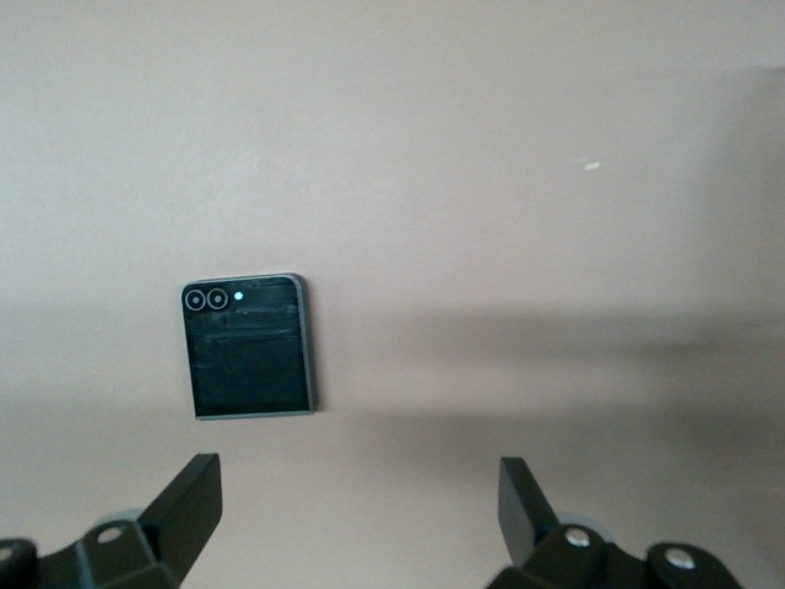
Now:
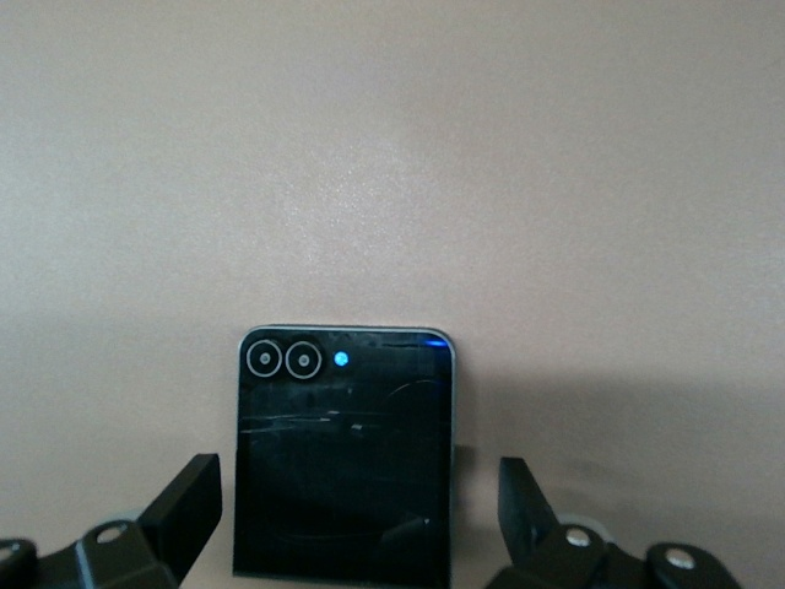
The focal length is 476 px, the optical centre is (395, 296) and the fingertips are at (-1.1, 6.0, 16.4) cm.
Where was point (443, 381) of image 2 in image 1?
[294, 302]
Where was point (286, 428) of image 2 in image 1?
[213, 337]
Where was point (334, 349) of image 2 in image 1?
[233, 290]
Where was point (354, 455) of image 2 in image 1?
[253, 347]
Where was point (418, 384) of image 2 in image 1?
[281, 305]
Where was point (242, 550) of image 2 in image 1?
[199, 406]
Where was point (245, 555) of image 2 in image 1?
[202, 408]
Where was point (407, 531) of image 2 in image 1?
[287, 388]
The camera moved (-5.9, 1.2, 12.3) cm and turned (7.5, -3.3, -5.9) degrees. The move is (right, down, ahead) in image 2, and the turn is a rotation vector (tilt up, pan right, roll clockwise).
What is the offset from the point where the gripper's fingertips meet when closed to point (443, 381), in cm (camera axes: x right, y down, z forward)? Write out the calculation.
In image 1: (294, 302)
Lens distortion: small
With the camera's turn undone = (294, 302) rotated by (-7.5, 3.3, 5.9) degrees = (318, 355)
Shift in x = 318 - 443 = -125 px
Pixels from centre = 318 - 395 = -77 px
Depth = (focal length * move right - pixels from centre * move ahead) / shift = (476 * (-5.9) - (-77) * 12.3) / (-125) = (-2808.4 - (-947.1)) / (-125) = -1861.3 / (-125) = 14.9 cm
Right of the camera = (x - centre x) * depth / focal length = (443 - 395) * 14.9 / 476 = 1.5 cm
Down from the camera = (y - centre y) * depth / focal length = (381 - 296) * 14.9 / 476 = 2.7 cm
Offset = (right, down, depth) - fingertips = (1.5, 2.7, 14.9) - (-1.1, 6.0, 16.4) = (2.6, -3.3, -1.5) cm
Would the fingertips close on that exact spot? no
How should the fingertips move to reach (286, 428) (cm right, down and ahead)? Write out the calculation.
In image 1: (213, 337)
Lens distortion: small
With the camera's turn undone = (213, 337) rotated by (-7.5, 3.3, 5.9) degrees = (235, 382)
Shift in x = 235 - 286 = -51 px
Pixels from centre = 235 - 395 = -160 px
Depth = (focal length * move right - pixels from centre * move ahead) / shift = (476 * (-5.9) - (-160) * 12.3) / (-51) = (-2808.4 - (-1968)) / (-51) = -840.4 / (-51) = 16.5 cm
Right of the camera = (x - centre x) * depth / focal length = (286 - 395) * 16.5 / 476 = -3.8 cm
Down from the camera = (y - centre y) * depth / focal length = (428 - 296) * 16.5 / 476 = 4.6 cm
Offset = (right, down, depth) - fingertips = (-3.8, 4.6, 16.5) - (-1.1, 6.0, 16.4) = (-2.7, -1.4, 0.1) cm
Would the fingertips close on that exact spot? maybe
